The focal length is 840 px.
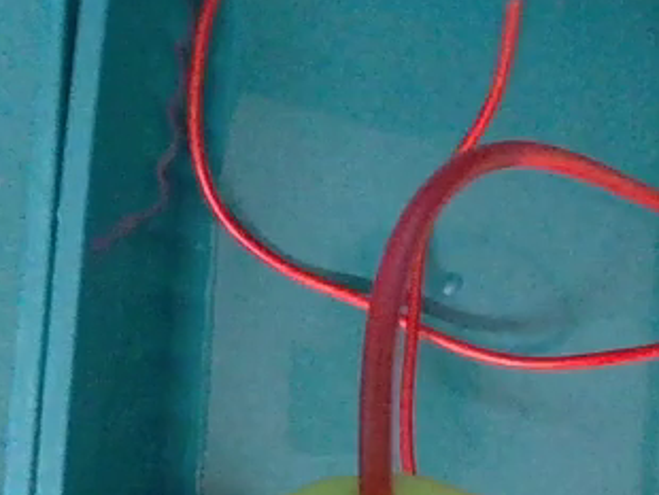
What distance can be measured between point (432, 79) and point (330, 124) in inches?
1.19

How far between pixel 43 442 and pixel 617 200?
0.499 ft

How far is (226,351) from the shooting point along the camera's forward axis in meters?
0.225

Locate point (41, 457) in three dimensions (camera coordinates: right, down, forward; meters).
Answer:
(-0.055, 0.040, 0.163)

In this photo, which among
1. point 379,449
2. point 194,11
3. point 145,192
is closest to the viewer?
point 379,449

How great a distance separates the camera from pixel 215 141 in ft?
0.734

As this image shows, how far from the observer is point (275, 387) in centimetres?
22.5

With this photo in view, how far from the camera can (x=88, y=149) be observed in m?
0.165

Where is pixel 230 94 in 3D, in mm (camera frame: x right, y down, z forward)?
(-26, -41, 224)

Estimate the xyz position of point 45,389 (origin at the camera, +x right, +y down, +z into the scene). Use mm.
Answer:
(-55, 27, 164)

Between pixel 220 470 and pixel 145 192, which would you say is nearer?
pixel 145 192

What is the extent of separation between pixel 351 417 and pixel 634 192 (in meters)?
0.096

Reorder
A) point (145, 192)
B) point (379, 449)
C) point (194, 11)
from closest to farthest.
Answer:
point (379, 449), point (145, 192), point (194, 11)

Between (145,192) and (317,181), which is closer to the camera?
(145,192)

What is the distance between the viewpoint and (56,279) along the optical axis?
16.4 cm

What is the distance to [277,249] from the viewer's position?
0.738ft

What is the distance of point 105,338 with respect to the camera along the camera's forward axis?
17.7 cm

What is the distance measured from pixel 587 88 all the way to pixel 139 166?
120 mm

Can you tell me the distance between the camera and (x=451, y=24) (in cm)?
22.3

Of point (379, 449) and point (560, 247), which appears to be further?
point (560, 247)

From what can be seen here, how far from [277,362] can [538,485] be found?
76 millimetres

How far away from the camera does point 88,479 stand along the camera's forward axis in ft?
0.570

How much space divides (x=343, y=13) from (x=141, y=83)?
6.6cm
